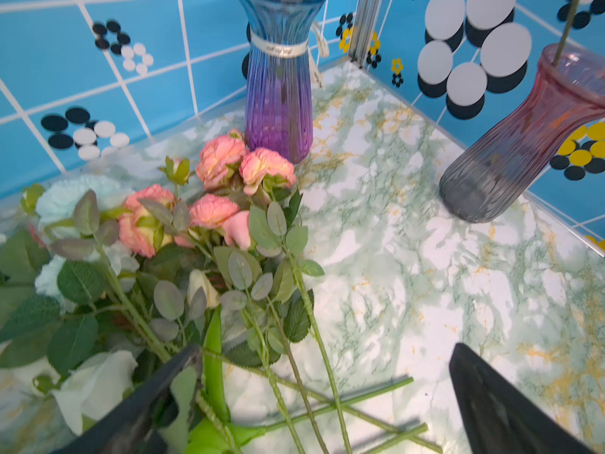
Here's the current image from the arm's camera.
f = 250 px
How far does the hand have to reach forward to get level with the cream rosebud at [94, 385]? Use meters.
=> 0.059
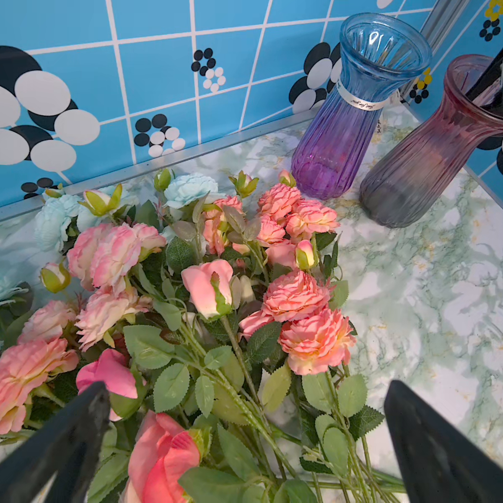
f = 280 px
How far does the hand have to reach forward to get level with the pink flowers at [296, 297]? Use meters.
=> 0.177
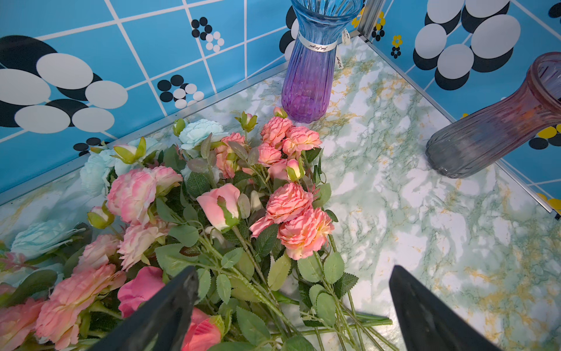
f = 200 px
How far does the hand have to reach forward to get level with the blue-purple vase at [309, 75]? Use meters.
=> 0.310
